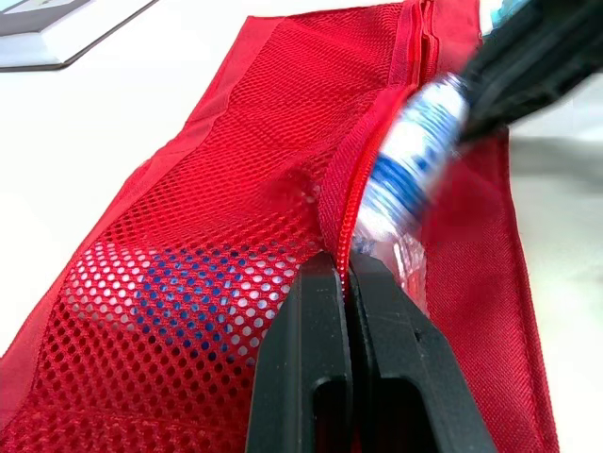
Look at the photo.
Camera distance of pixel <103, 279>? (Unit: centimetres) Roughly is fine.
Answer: The estimated depth of pixel <103, 279> from the camera is 12 centimetres.
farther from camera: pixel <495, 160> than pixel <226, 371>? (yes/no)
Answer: yes
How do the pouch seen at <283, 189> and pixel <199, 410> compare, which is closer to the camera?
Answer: Looking at the pouch seen at <283, 189> and pixel <199, 410>, what sits nearer the lens is pixel <199, 410>.
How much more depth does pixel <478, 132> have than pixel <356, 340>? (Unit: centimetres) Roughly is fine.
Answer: Compared with pixel <356, 340>, pixel <478, 132> is farther from the lens by 8 centimetres.
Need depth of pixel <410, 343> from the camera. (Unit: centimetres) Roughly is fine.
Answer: Along the camera's viewing axis, pixel <410, 343> is 6 centimetres out.
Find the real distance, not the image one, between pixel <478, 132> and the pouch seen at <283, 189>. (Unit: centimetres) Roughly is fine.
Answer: Straight-line distance, pixel <478, 132> to the pouch seen at <283, 189>: 8 centimetres.
